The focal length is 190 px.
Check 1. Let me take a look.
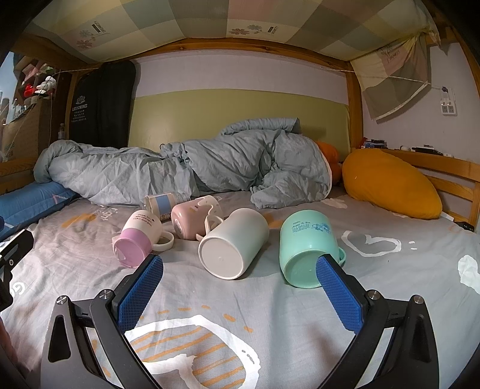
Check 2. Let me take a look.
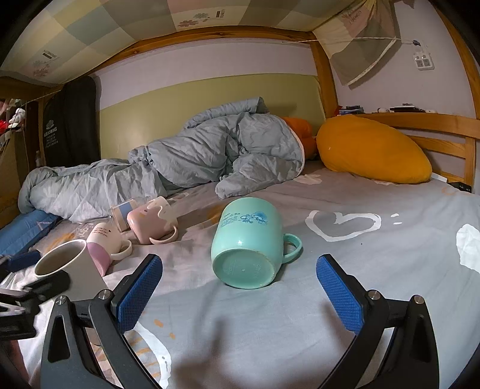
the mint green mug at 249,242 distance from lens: 7.1 inches.
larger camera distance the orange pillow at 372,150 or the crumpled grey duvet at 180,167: The crumpled grey duvet.
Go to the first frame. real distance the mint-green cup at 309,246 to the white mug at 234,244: 3.7 inches.
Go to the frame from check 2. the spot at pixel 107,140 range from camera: 33.2 inches.
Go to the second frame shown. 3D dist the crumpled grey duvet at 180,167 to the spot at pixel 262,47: 36.6 inches.
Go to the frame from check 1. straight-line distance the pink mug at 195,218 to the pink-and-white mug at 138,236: 4.7 inches.
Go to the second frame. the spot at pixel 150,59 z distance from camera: 29.2 inches.
